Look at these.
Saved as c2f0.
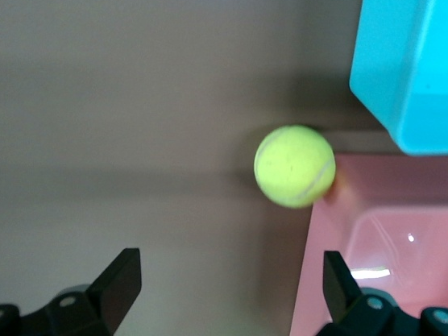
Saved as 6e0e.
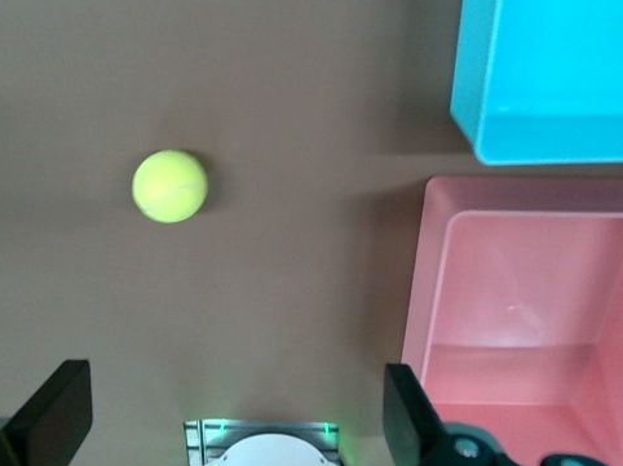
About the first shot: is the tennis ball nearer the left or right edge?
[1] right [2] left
[1] right
